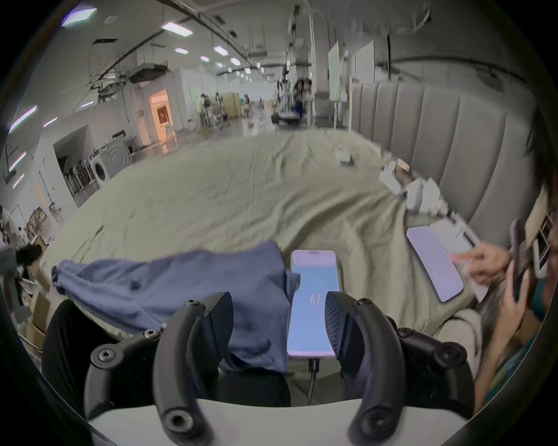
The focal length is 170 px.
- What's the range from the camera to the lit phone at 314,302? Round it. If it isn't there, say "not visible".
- Roughly 0.24m.
